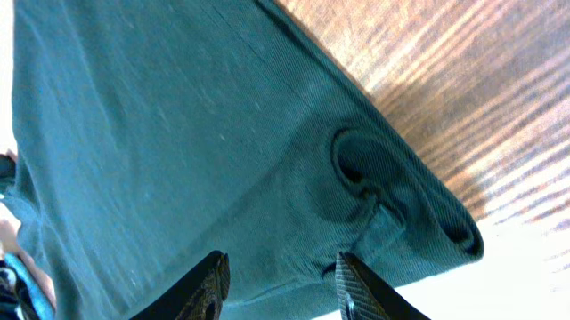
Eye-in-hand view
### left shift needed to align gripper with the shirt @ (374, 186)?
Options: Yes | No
No

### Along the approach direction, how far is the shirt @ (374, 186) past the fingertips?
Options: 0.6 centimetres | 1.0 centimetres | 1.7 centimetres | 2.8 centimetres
2.8 centimetres

